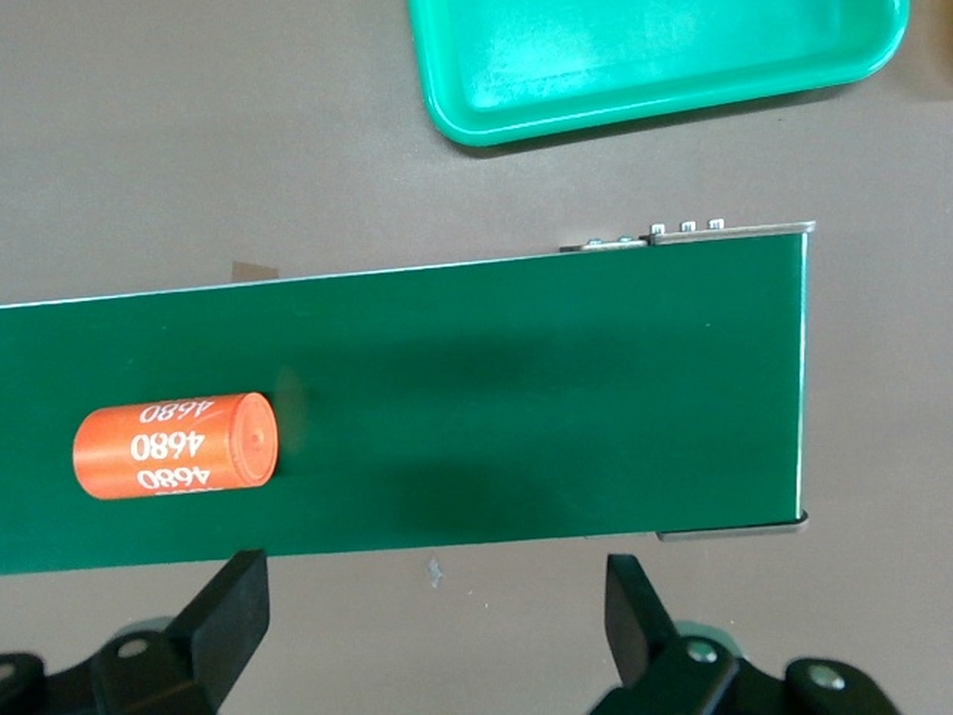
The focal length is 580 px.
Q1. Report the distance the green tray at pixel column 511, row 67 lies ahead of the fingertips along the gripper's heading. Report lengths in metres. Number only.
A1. 0.187

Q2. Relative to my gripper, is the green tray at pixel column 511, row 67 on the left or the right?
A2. right

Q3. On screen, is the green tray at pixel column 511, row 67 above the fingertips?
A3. yes

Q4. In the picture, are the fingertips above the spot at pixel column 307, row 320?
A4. no

